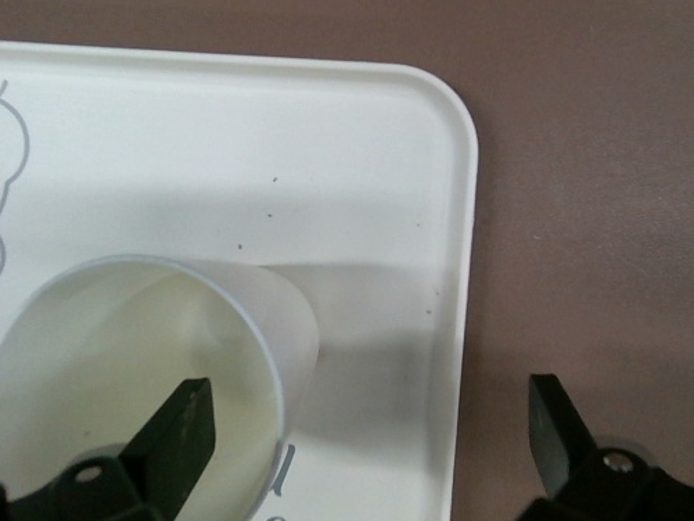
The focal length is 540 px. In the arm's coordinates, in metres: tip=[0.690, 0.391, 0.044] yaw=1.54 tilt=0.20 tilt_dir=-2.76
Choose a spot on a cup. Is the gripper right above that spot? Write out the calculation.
Cup: at (105, 340)
Where the gripper would land: (386, 353)
Gap right in the picture: about -0.085 m
Gap up in the picture: about 0.013 m
Picture right, in the arm's axes = (cos(yaw), sin(yaw)) = (cos(1.54), sin(1.54)) = (0.031, 1.000)
Picture up, in the arm's axes = (-sin(yaw), cos(yaw)) = (-1.000, 0.031)
Move = gap right * picture right + gap up * picture up = -0.085 * (0.031, 1.000) + 0.013 * (-1.000, 0.031) = (-0.016, -0.085) m
Goal = tip + move = (0.690, 0.391) + (-0.016, -0.085) = (0.674, 0.306) m
Distance to move = sqrt((-0.016)^2 + (-0.085)^2) = 0.086 m
Lined up (within 0.02 m)? 0.086 >= 0.02, so no
